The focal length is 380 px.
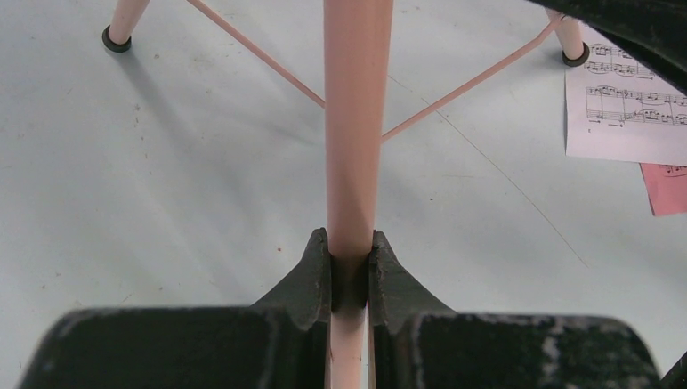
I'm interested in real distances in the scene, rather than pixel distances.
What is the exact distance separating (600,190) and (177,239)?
0.338m

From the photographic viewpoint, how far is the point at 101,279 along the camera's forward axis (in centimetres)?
29.2

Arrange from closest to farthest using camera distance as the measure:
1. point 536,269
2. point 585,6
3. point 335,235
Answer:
point 585,6 → point 335,235 → point 536,269

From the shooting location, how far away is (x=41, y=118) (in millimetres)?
314

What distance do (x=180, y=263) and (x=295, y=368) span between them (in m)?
0.279

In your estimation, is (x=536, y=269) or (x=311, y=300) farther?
(x=536, y=269)

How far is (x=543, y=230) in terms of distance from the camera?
297 mm

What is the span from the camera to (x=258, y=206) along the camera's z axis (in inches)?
11.86

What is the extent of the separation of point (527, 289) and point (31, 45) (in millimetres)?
448

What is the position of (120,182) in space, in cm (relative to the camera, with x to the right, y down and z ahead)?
(-17.4, -1.0, 30.5)

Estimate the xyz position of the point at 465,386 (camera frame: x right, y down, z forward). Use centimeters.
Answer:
(1.0, 1.5, 3.0)

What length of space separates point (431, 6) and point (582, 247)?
0.239 m

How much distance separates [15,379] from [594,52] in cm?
52.1

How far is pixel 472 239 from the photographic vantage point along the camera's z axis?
29.6cm

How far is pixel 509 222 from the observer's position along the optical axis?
0.298m

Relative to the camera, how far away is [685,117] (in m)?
0.312

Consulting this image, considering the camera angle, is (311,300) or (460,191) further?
(460,191)

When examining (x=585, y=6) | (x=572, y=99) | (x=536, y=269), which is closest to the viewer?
(x=585, y=6)

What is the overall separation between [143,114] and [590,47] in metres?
0.384

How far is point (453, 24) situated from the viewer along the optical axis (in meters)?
0.328

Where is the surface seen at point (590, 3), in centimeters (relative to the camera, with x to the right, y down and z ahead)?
(4.9, -3.8, 7.3)

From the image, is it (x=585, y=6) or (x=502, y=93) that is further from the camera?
(x=502, y=93)

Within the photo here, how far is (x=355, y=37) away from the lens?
0.246ft
